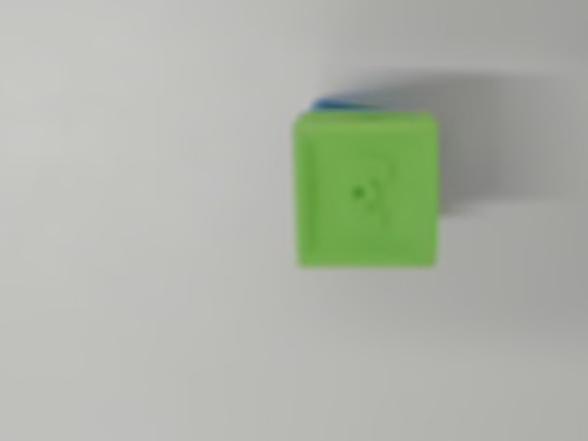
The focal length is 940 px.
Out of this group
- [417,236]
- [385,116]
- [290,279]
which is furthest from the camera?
[290,279]

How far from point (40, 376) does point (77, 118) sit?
0.444 ft

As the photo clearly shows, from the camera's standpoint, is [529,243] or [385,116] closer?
[385,116]

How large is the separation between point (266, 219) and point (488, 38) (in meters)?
0.137

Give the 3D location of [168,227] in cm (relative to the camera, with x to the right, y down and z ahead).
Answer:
(-6.2, 0.4, 47.8)

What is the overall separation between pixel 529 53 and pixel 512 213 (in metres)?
0.076

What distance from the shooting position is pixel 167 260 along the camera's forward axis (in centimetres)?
48.1

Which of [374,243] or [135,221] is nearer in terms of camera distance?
[374,243]

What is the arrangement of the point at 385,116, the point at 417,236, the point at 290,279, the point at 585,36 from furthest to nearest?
the point at 290,279 → the point at 585,36 → the point at 385,116 → the point at 417,236

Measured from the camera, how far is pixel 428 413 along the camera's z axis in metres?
0.486

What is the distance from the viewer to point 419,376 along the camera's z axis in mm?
482

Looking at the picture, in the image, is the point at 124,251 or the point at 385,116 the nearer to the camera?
the point at 385,116

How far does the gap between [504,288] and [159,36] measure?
206mm

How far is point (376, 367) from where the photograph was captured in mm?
483

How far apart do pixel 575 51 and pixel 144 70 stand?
0.666ft

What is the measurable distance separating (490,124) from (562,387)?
0.142 meters

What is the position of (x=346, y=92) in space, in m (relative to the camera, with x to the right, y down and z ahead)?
(0.025, -0.061, 0.457)

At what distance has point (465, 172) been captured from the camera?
0.459m

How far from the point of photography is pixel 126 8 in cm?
45.9

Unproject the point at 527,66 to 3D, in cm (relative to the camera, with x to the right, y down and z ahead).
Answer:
(11.0, -7.2, 44.7)

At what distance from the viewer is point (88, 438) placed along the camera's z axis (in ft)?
1.654

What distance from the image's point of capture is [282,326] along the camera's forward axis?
19.01 inches

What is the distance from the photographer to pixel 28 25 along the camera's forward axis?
1.524 ft
